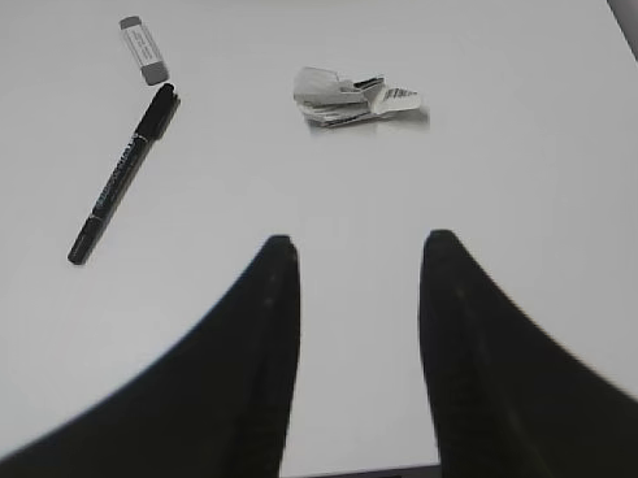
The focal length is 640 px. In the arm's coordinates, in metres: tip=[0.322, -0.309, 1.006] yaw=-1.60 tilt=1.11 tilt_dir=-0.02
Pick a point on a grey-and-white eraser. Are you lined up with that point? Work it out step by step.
Grey-and-white eraser: pixel (143, 48)
Spot straight below the gripper: below the picture
Error right in the picture ≈ -0.148 m
Error up in the picture ≈ 0.280 m
Picture right, in the arm's axes = (cos(yaw), sin(yaw)) = (cos(-1.60), sin(-1.60)) = (-0.029, -1.000)
Picture up, in the arm's axes = (-sin(yaw), cos(yaw)) = (1.000, -0.029)
Move = error right × picture right + error up × picture up = -0.148 × (-0.029, -1.000) + 0.280 × (1.000, -0.029) = (0.284, 0.140) m
New position = tip + move = (0.322, -0.309) + (0.284, 0.140) = (0.606, -0.169) m
Length of the move = √(0.284² + 0.140²) = 0.317 m
Lined up (within 0.02 m)? 0.317 ≥ 0.02, so no
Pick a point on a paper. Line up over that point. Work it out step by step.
Paper: pixel (331, 100)
Spot straight below the gripper: below the picture
Error right in the picture ≈ -0.018 m
Error up in the picture ≈ 0.232 m
Picture right, in the arm's axes = (cos(yaw), sin(yaw)) = (cos(-1.60), sin(-1.60)) = (-0.029, -1.000)
Picture up, in the arm's axes = (-sin(yaw), cos(yaw)) = (1.000, -0.029)
Move = error right × picture right + error up × picture up = -0.018 × (-0.029, -1.000) + 0.232 × (1.000, -0.029) = (0.233, 0.011) m
New position = tip + move = (0.322, -0.309) + (0.233, 0.011) = (0.555, -0.298) m
Length of the move = √(0.233² + 0.011²) = 0.233 m
Lined up before the move (within 0.02 m)? 0.233 ≥ 0.02, so no
